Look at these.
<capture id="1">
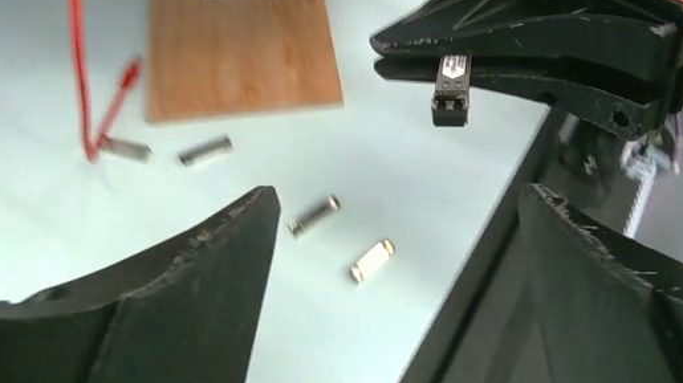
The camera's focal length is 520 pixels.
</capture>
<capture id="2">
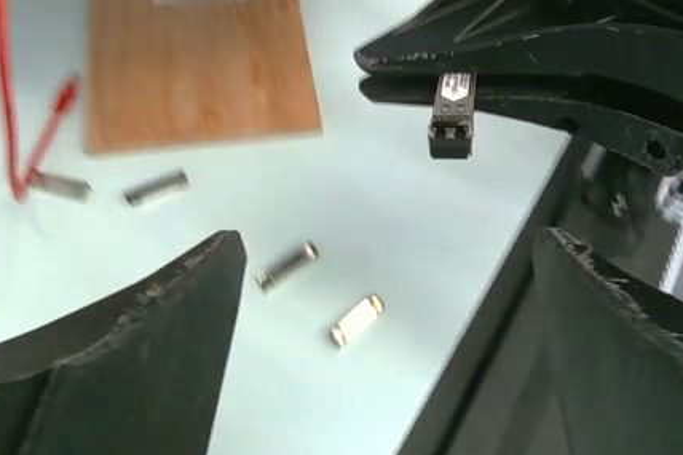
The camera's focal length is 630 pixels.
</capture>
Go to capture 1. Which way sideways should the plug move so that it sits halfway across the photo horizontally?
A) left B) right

A

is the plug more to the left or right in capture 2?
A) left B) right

B

